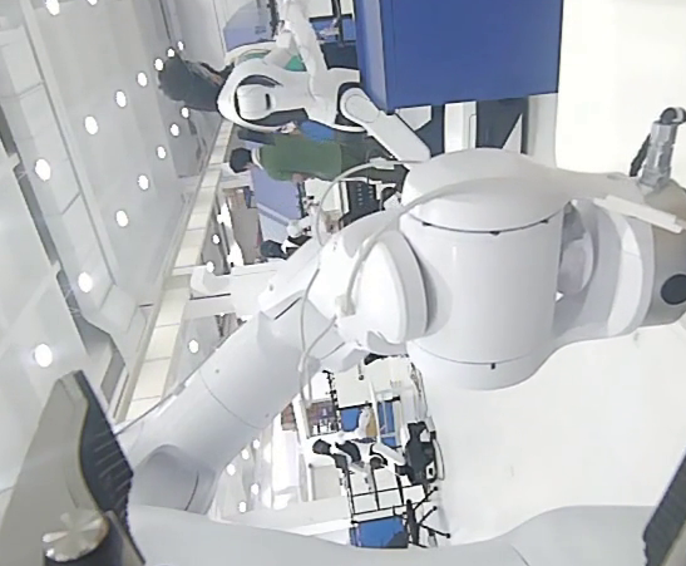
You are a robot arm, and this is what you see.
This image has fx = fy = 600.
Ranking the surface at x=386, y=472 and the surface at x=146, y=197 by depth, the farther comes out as the surface at x=146, y=197.
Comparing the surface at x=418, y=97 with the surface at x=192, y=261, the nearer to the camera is the surface at x=418, y=97.
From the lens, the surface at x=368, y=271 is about 0.29 metres away.
